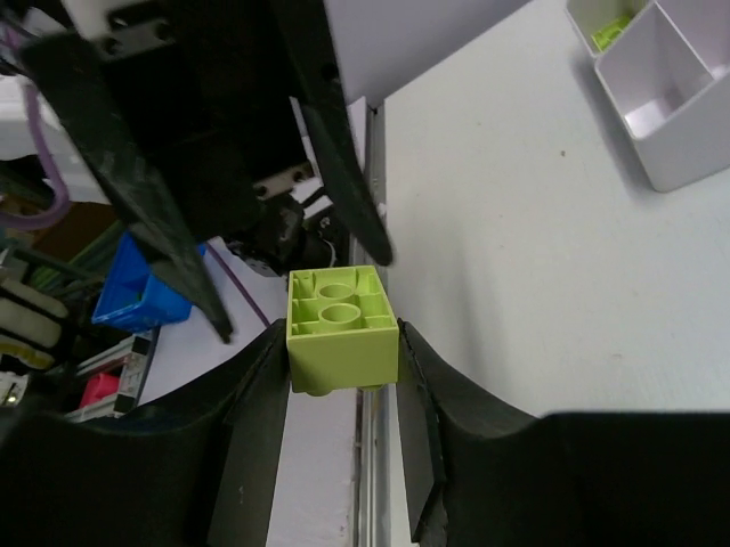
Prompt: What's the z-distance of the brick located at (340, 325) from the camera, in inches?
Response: Looking through the camera, the brick located at (340, 325) is about 5.2 inches away.

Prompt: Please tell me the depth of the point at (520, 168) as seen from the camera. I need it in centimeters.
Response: Along the camera's viewing axis, the point at (520, 168) is 44.3 centimeters out.

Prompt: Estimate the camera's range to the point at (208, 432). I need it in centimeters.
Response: The range from the camera to the point at (208, 432) is 6.4 centimeters.

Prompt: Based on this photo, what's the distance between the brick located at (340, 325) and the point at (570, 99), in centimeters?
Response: The direct distance between the brick located at (340, 325) and the point at (570, 99) works out to 41.7 centimeters.

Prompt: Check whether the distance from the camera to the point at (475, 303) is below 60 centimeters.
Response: yes

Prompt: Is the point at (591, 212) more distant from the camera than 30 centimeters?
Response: yes

